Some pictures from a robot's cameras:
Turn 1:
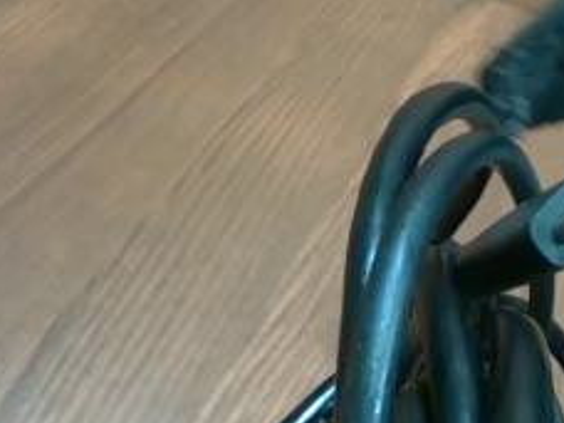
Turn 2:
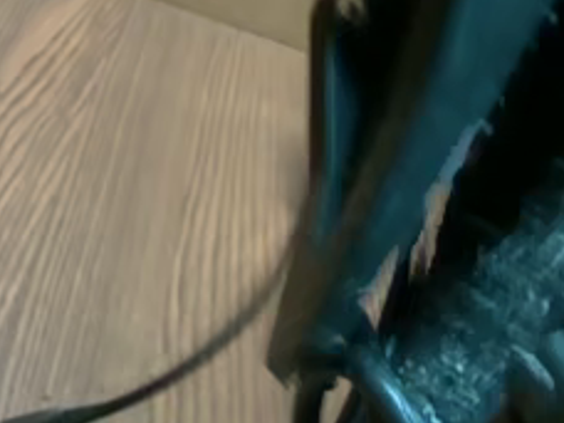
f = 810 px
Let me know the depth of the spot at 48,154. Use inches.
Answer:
roughly 26.0 inches
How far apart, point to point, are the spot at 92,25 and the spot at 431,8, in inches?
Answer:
roughly 30.5 inches
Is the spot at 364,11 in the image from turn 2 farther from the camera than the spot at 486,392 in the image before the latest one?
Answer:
yes
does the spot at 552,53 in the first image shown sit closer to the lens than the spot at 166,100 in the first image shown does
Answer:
yes
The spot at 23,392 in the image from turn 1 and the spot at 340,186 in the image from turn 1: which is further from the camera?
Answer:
the spot at 340,186 in the image from turn 1
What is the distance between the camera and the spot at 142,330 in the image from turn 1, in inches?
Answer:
roughly 22.7 inches
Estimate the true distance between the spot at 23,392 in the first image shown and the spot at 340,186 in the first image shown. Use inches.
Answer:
roughly 11.5 inches
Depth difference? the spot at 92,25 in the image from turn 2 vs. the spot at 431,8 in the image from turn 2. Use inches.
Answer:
roughly 28.8 inches
